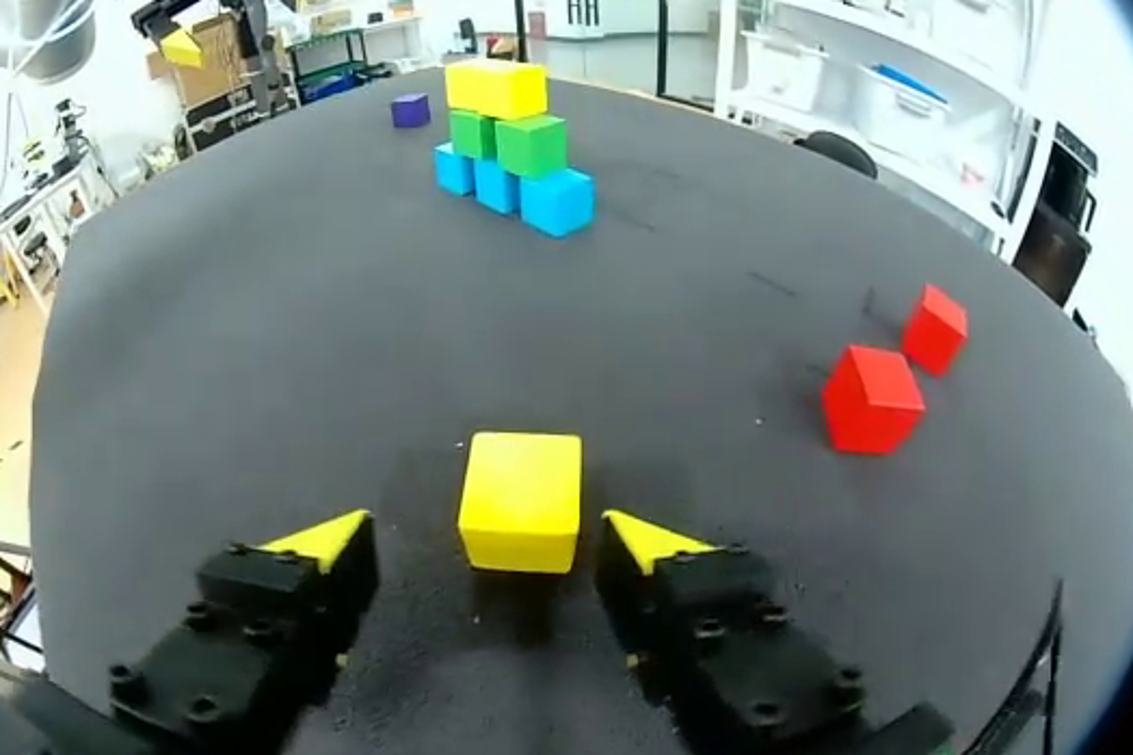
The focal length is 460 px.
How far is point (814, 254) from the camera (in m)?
0.230
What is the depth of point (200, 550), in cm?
12.7
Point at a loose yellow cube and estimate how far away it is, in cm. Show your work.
Pixel: (522, 496)
Opposite edges: (462, 500), (581, 505)
Apparent span = √((581 - 462)² + (505 - 500)²) = 119 px
Real span ≈ 2.9 cm
Distance = focal length · real span / apparent span = 460 · 2.9 / 119 = 11.2 cm
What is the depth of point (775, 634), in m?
0.054
